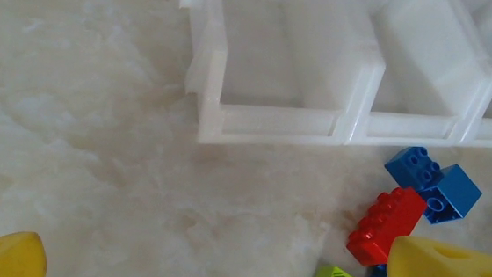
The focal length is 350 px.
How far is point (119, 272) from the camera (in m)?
0.21
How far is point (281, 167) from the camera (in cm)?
28.1
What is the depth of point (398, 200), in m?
0.27
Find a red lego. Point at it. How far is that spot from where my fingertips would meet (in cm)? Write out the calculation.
Where the fingertips would meet: at (216, 252), depth ≈ 9.4 cm
Red lego: at (392, 217), depth ≈ 25.5 cm
Forward = object depth − fingertip depth = 25.5 − 9.4 = 16.1 cm
Right of the fingertips ≈ 13.2 cm
Down from the fingertips ≈ 3.4 cm
Total distance = √(forward² + right² + down²) = √(16.1² + 13.2² + 3.4²) = 21.1 cm
